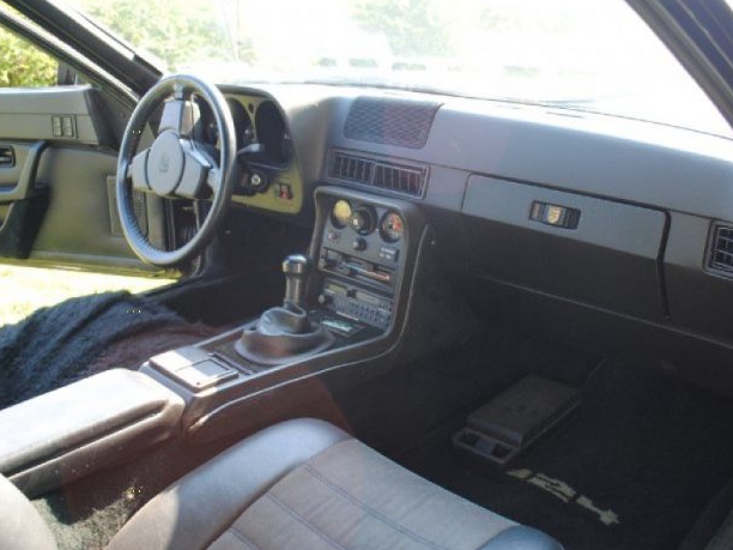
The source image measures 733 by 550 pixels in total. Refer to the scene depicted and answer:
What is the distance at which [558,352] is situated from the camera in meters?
2.88

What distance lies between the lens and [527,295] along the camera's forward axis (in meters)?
2.47

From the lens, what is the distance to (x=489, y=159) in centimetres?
219

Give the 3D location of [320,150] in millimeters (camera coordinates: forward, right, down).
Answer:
(2608, -153, -413)

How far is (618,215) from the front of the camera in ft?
6.45

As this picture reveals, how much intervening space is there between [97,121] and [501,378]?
1.77m

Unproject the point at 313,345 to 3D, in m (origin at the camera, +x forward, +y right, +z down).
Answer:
(2.31, -0.16, 0.21)

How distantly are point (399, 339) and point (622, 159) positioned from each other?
899 mm

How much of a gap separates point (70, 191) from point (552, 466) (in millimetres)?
2071

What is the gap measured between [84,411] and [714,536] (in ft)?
4.93

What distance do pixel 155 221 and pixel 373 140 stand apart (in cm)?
104

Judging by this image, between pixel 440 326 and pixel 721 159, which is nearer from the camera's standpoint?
pixel 721 159

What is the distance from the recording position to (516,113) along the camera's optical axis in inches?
86.2

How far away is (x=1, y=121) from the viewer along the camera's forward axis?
9.95 feet

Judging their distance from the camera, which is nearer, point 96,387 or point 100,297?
point 96,387

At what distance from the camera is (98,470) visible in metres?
1.66

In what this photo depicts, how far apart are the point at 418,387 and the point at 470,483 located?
340 mm

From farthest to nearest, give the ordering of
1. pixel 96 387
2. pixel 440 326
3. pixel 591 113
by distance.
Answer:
pixel 440 326 → pixel 591 113 → pixel 96 387

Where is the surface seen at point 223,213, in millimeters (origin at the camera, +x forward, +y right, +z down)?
(2111, -383, -164)

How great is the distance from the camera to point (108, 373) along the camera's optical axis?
1872 millimetres

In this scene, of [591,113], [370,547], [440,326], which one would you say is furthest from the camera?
[440,326]

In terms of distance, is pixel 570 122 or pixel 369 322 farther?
pixel 369 322

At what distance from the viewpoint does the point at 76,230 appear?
10.3ft
